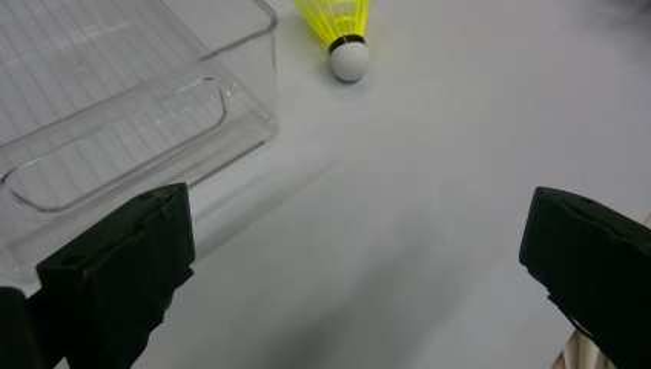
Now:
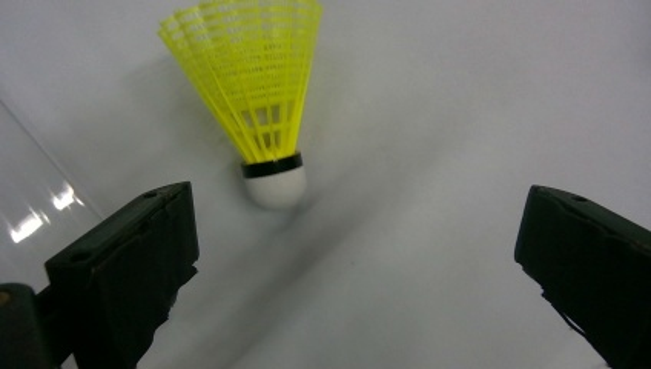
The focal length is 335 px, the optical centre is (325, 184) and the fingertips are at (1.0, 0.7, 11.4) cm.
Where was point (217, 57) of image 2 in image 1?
out of view
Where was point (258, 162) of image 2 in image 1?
[335, 39]
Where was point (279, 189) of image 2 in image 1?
[351, 54]
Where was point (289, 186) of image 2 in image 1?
[357, 54]
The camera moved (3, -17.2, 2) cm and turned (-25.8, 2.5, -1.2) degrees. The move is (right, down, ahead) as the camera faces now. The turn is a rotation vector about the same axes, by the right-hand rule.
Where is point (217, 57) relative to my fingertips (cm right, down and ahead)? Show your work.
Match in image 1: out of view, so can't triangulate
Depth by eye ≈ 12.2 cm
Right of the camera = (x - centre x) * depth / focal length = (217 - 325) * 12.2 / 335 = -3.9 cm
Down from the camera = (y - centre y) * depth / focal length = (57 - 184) * 12.2 / 335 = -4.6 cm
From the fingertips = (right, down, depth) - fingertips = (-3.9, -4.6, 12.2) - (1.0, 0.7, 11.4) = (-4.9, -5.3, 0.8) cm
Would the fingertips close on that exact spot? no
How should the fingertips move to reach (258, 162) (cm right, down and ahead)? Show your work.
Match in image 1: (335, 39)
Lens distortion: small
With the camera's turn undone = (335, 39) rotated by (25.8, -2.5, 1.2) degrees = (327, -204)
Disparity in y = -204 - 162 = -366 px
Pixels from centre = -204 - 184 = -388 px
Depth = (focal length * move down - pixels from centre * move ahead) / disparity = (335 * (-17.2) - (-388) * 2) / (-366) = (-5762 - (-776)) / (-366) = -4986 / (-366) = 13.6 cm
Right of the camera = (x - centre x) * depth / focal length = (258 - 325) * 13.6 / 335 = -2.7 cm
Down from the camera = (y - centre y) * depth / focal length = (162 - 184) * 13.6 / 335 = -0.9 cm
From the fingertips = (right, down, depth) - fingertips = (-2.7, -0.9, 13.6) - (1.0, 0.7, 11.4) = (-3.7, -1.6, 2.2) cm
Would the fingertips close on that exact spot? no
